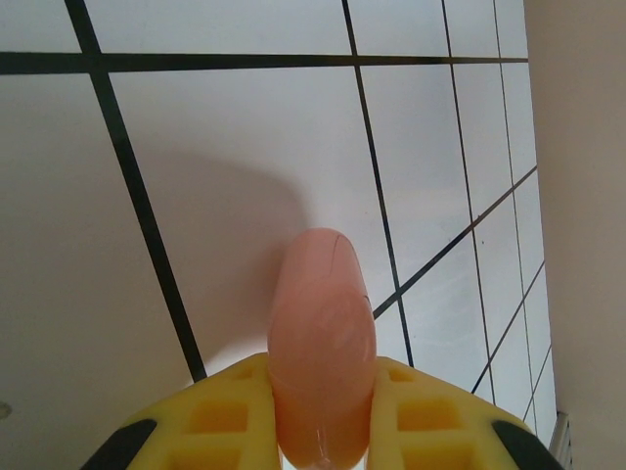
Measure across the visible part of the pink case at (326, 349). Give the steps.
Actual size: about 2.0 cm
Opposite edges: (268, 349), (376, 349)
Size in the image = 376 - 268 = 108 px
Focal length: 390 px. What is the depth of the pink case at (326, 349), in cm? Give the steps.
Distance from the camera = focal length * actual size / size in the image = 390 * 2.0 / 108 = 7.2 cm
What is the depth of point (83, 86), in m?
0.079
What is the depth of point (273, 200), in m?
0.118
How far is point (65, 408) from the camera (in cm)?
7.7
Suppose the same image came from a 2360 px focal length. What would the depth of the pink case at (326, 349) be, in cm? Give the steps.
Distance from the camera = focal length * actual size / size in the image = 2360 * 2.0 / 108 = 43.7 cm
